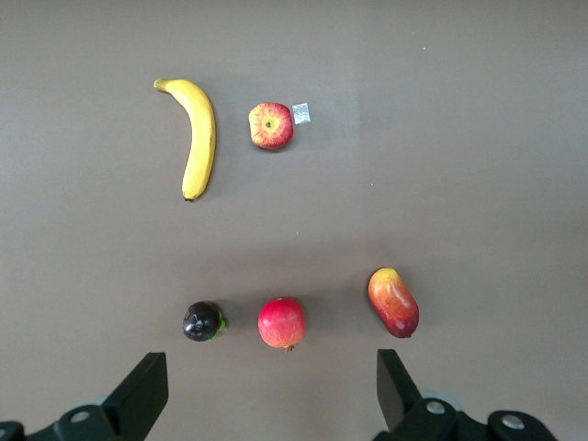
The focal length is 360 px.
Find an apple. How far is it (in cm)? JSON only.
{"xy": [270, 118], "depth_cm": 51.0}
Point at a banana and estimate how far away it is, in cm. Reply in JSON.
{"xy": [182, 89], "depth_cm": 53.0}
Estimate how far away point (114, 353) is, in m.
0.625
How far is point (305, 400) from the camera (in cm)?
64.2
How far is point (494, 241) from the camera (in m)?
0.595
